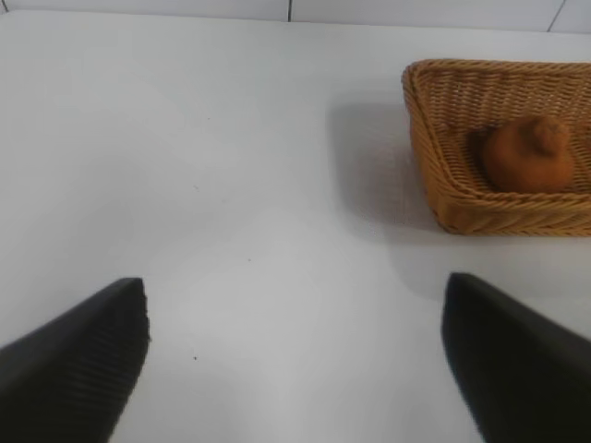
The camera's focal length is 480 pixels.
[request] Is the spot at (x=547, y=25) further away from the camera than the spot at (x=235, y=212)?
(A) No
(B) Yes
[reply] (B)
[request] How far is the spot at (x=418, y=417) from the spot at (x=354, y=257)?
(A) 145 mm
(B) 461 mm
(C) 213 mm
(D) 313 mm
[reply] (A)
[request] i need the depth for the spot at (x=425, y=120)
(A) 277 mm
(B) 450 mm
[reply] (B)
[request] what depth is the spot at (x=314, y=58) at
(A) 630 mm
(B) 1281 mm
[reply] (A)
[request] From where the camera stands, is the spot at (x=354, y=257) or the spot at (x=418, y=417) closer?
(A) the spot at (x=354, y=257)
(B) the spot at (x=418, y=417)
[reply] (B)
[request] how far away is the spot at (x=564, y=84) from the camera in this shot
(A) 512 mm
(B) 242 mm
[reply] (A)
